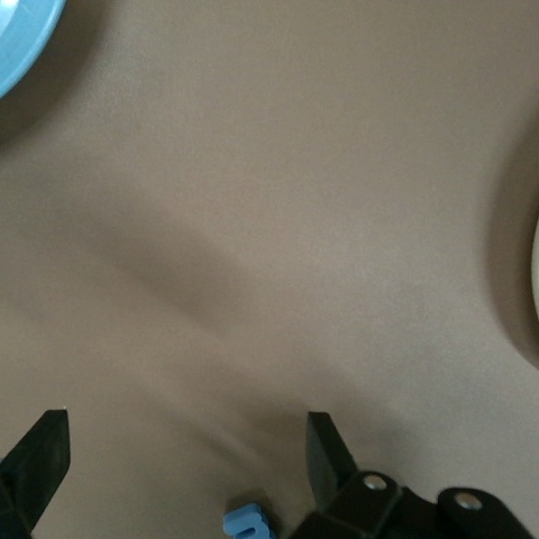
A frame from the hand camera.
**Is the gripper going to be short of the blue letter near (246, 523) even after moving 3 centimeters in the direction it points? (Y/N)**
Y

**Sideways distance, fingertips to the blue letter near (246, 523)?**
Right by 2.8 centimeters

**Please report the up or down distance, in the wrist camera image, between the gripper's pointing line and the blue letter near (246, 523).**
Down by 8.9 centimeters

